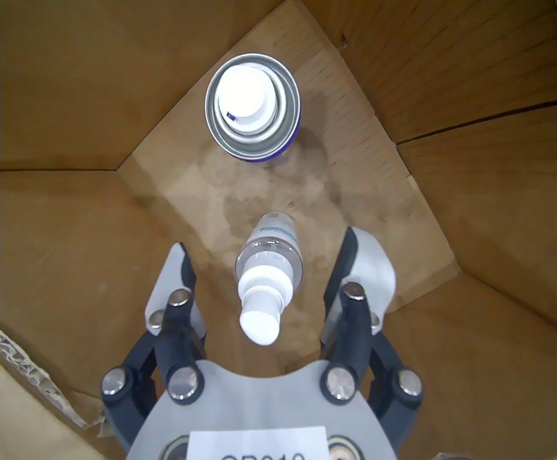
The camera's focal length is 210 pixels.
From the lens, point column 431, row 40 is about 8.9 cm away.
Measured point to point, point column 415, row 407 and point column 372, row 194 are 16.1 cm apart.
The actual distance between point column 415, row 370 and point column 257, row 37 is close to 29.1 cm.
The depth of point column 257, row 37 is 16.2 cm.
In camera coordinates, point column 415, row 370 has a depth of 15.7 cm.
